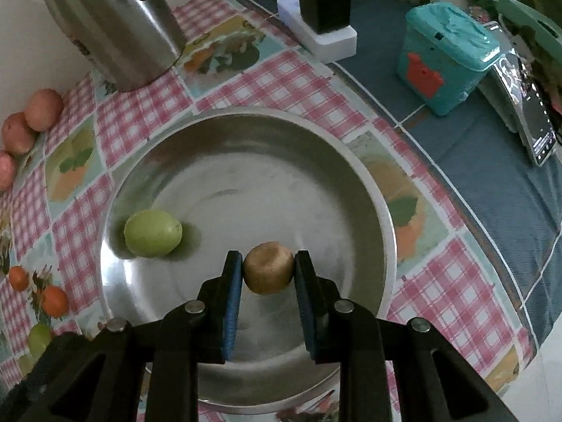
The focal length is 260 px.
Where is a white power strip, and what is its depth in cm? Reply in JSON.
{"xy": [335, 47], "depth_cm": 22.3}
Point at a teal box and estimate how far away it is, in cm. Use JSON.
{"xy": [444, 57], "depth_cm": 14.3}
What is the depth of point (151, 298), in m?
0.194
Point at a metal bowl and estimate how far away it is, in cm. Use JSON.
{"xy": [371, 198], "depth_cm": 15.8}
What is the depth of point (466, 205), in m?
0.171
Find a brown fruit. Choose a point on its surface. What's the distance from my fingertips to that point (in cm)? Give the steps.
Where the fingertips would meet: at (267, 263), depth ~ 12.9 cm
Brown fruit: at (269, 268), depth ~ 11.1 cm
Forward = object depth - fingertip depth = 11.1 - 12.9 = -1.8 cm
Right of the fingertips ~ 0.1 cm
Down from the fingertips ~ -0.3 cm
Straight-line distance = sqrt(forward**2 + right**2 + down**2) = sqrt((-1.8)**2 + 0.1**2 + (-0.3)**2) = 1.8 cm
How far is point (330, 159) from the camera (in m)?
0.180
